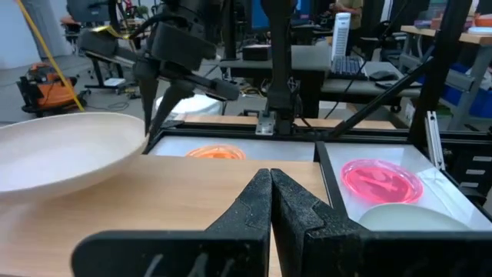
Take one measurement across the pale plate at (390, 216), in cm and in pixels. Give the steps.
True span ≈ 14.3 cm
Edges: (361, 217), (450, 217)
Span in pixels = 450 - 361 = 89 px
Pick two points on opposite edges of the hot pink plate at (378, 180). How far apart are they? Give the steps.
True span ≈ 16.0 cm
Edges: (343, 181), (420, 181)
Span in pixels = 420 - 343 = 77 px
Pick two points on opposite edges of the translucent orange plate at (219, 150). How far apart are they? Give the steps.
True span ≈ 13.6 cm
Edges: (192, 150), (243, 152)
Span in pixels = √((243 - 192)² + (152 - 150)²) = 51 px
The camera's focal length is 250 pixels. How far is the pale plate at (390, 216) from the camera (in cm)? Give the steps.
Depth = focal length · true span / span in pixels = 250 · 14.3 / 89 = 40.2 cm
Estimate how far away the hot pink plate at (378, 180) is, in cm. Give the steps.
Depth = focal length · true span / span in pixels = 250 · 16.0 / 77 = 51.9 cm
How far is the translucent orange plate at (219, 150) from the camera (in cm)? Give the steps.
Depth = focal length · true span / span in pixels = 250 · 13.6 / 51 = 66.7 cm
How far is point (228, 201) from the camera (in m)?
0.282
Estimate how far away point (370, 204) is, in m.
0.480
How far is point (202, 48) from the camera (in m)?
0.270
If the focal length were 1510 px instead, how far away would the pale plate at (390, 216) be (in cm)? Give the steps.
Depth = focal length · true span / span in pixels = 1510 · 14.3 / 89 = 242.6 cm
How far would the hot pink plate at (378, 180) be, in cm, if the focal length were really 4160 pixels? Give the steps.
Depth = focal length · true span / span in pixels = 4160 · 16.0 / 77 = 864.4 cm
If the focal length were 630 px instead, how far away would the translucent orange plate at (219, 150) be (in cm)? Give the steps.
Depth = focal length · true span / span in pixels = 630 · 13.6 / 51 = 168.0 cm
